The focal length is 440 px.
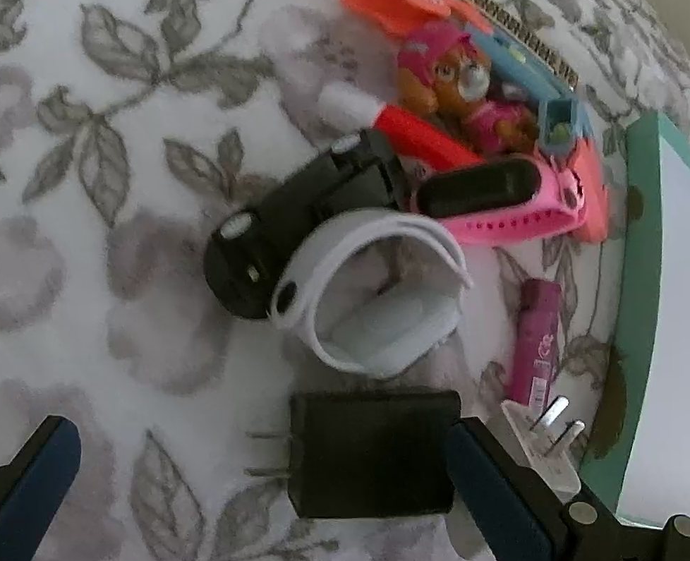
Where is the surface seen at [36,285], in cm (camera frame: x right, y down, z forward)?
(-10.6, 0.1, 12.3)

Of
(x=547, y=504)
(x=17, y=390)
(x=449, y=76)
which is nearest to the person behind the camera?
(x=547, y=504)

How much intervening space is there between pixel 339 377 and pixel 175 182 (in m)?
0.091

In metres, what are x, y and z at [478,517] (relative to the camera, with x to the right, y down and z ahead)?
(0.036, 0.057, 0.093)

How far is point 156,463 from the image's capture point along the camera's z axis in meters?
0.126

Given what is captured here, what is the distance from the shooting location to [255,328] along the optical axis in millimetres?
145

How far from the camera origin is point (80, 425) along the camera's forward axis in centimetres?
12.0

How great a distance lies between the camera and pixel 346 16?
0.181 m

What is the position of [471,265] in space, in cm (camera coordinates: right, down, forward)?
(5.3, -0.6, 17.6)

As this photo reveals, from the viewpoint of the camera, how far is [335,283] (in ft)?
0.512

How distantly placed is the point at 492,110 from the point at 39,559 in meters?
0.251

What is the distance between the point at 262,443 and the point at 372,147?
0.345 ft

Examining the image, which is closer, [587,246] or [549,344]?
[549,344]

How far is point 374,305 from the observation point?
15.4 centimetres

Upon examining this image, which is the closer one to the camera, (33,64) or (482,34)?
(33,64)

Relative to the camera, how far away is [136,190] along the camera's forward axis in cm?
13.9

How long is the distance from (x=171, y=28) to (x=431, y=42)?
0.109 meters

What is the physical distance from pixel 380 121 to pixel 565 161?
0.237 ft

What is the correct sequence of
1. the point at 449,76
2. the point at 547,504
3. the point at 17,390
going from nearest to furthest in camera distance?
the point at 547,504 → the point at 17,390 → the point at 449,76

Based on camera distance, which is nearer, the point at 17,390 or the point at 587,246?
the point at 17,390

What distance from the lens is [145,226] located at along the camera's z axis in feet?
0.454

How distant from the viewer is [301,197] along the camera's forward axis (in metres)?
0.127

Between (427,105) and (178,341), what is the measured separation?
133mm
